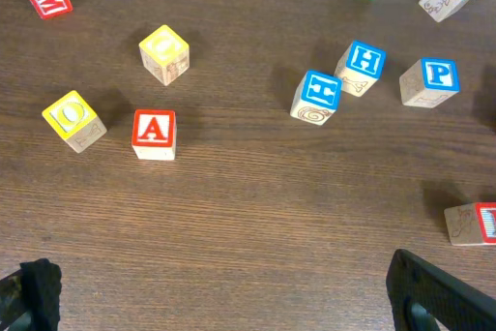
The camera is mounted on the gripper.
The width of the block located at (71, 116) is 4.1 cm.
